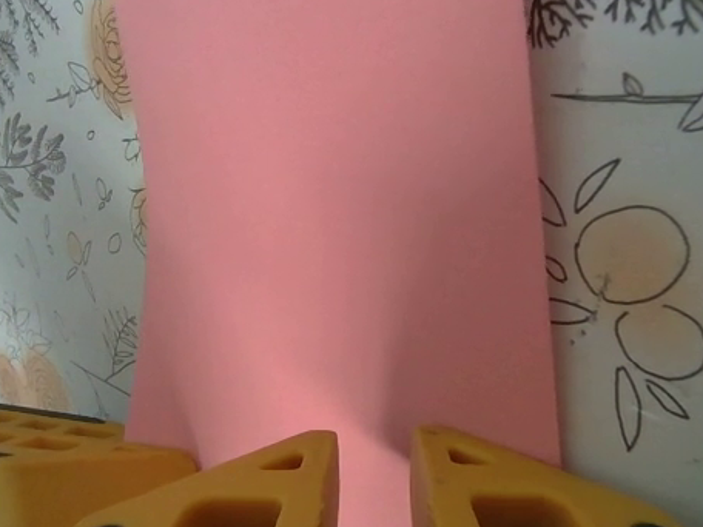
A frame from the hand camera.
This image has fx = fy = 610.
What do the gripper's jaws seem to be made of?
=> They seem to be made of plastic.
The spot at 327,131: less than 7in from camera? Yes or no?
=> yes
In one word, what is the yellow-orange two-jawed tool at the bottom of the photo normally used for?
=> Gripping
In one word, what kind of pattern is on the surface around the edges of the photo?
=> Floral
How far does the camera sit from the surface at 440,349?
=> 3.4in
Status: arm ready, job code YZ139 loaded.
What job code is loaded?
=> Job code YZ139
